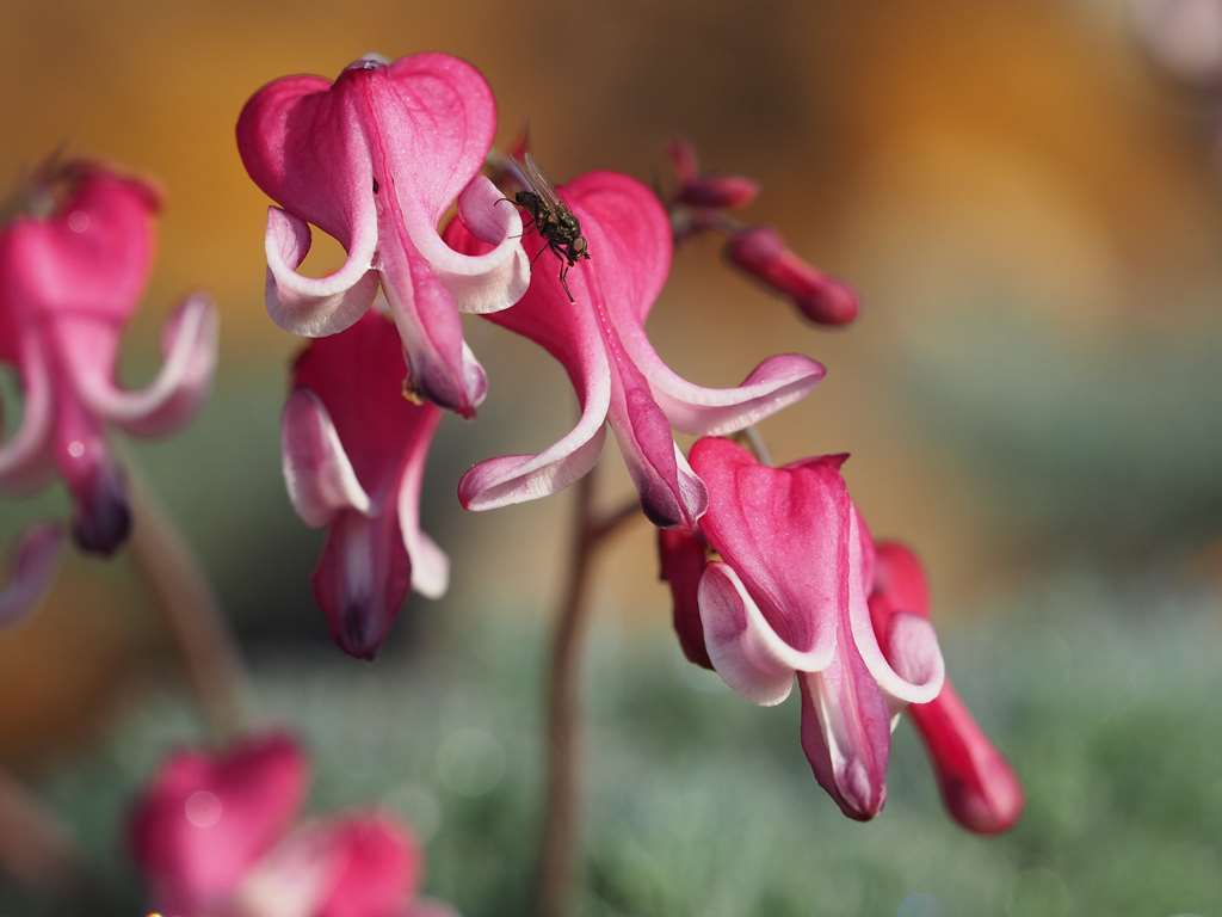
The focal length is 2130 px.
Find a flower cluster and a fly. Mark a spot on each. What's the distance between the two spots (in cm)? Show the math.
Flower cluster: at (824, 628), depth ≈ 11.3 cm
Fly: at (553, 220), depth ≈ 11.7 cm
Gap in the image plane ≈ 2.7 cm
Depth gap = 11.7 - 11.3 = 0.4 cm
Distance = sqrt(gap in the image plane^2 + depth gap^2) = sqrt(2.7^2 + 0.4^2) = 2.7 cm
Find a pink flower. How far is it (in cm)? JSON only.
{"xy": [619, 363], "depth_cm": 11.6}
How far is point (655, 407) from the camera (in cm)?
11.4
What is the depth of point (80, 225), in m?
0.147
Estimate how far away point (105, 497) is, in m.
0.135
